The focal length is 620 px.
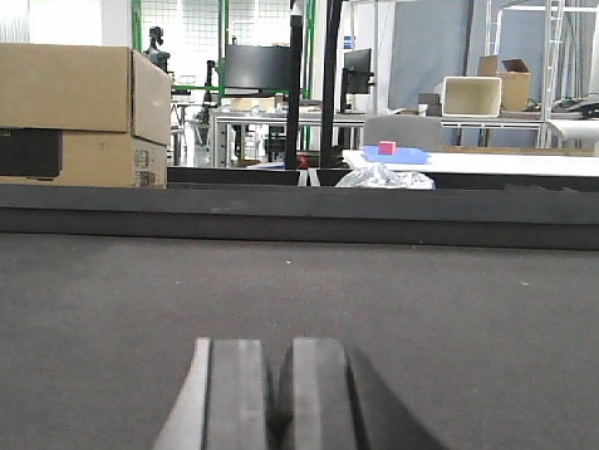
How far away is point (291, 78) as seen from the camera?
6.079 ft

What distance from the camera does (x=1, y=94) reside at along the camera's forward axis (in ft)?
3.035

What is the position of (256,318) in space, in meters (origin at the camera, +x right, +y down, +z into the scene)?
(-0.045, 0.098, 0.652)

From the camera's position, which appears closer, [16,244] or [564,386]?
[564,386]

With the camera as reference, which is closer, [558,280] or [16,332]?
[16,332]

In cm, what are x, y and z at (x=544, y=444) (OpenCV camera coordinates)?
(17.1, 15.3, 44.7)

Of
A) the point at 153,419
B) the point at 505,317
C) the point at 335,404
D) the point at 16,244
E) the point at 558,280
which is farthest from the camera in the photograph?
the point at 16,244

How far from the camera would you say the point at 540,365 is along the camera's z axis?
1.864ft

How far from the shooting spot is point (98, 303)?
0.676m

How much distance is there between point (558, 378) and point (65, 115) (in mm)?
754

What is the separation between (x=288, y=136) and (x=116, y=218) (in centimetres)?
101.4

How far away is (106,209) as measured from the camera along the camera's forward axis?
3.065 ft

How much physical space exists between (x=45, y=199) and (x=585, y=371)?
2.472ft

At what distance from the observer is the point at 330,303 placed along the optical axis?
702mm

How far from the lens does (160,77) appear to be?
1.073 m

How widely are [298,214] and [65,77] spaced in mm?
406

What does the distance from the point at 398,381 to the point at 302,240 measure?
0.439 meters

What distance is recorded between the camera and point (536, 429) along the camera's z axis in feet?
1.532

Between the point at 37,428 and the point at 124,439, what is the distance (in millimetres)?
66

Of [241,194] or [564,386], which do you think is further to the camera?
[241,194]

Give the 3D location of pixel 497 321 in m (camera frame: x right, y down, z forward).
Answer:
(0.208, 0.101, 0.668)

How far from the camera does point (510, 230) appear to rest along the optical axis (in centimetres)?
94.7

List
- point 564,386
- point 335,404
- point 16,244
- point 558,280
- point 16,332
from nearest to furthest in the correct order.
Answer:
point 335,404 → point 564,386 → point 16,332 → point 558,280 → point 16,244
